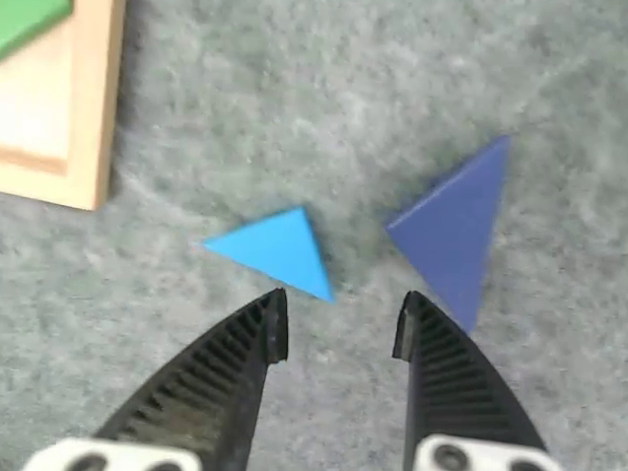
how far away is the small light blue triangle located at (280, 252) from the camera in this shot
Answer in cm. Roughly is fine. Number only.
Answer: 15
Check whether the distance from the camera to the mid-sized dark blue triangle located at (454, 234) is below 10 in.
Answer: yes
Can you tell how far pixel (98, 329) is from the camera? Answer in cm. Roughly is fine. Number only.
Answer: 17
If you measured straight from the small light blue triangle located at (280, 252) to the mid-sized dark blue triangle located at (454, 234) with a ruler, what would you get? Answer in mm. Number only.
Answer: 57
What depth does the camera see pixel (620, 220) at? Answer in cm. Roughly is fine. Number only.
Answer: 16
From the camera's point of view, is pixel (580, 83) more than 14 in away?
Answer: no
